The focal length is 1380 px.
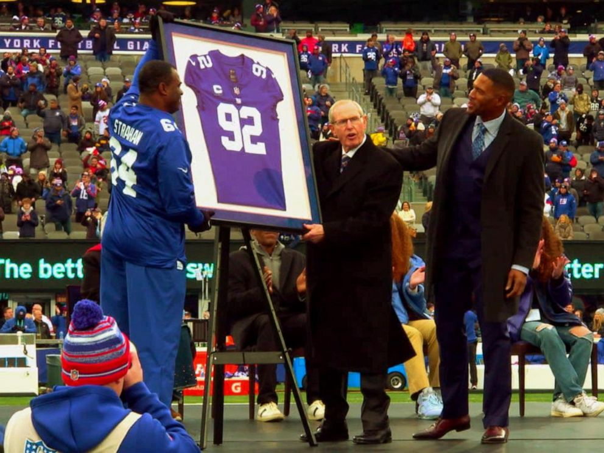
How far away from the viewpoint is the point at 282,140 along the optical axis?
7.23 m

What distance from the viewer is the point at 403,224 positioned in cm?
892

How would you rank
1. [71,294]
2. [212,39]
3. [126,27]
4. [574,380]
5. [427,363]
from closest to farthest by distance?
1. [212,39]
2. [574,380]
3. [71,294]
4. [427,363]
5. [126,27]

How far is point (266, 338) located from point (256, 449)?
237 centimetres

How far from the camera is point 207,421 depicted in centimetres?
704

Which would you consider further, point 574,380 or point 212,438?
point 574,380

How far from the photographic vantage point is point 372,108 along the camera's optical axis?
3394 cm

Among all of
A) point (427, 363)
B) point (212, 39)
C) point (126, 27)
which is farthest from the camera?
point (126, 27)

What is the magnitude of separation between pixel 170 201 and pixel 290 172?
3.40 ft

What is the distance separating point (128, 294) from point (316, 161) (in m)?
1.55

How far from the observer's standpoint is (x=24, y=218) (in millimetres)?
24422

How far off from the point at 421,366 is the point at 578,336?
1261mm

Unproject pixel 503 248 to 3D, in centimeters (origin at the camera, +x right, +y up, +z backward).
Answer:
(102, -11, -700)

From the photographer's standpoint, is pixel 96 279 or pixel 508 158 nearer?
pixel 508 158

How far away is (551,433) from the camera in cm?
759

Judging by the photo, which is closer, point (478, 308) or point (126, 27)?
point (478, 308)

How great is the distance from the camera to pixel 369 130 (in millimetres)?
32312

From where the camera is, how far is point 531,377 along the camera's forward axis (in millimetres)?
13812

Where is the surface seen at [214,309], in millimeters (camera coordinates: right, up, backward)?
(-448, -423, -7039)

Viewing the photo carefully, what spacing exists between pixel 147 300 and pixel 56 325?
16.3 metres

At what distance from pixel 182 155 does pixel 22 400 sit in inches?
281

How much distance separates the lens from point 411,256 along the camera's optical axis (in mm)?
9617

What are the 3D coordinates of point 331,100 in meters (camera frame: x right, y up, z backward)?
(0.67, 2.86, -31.34)
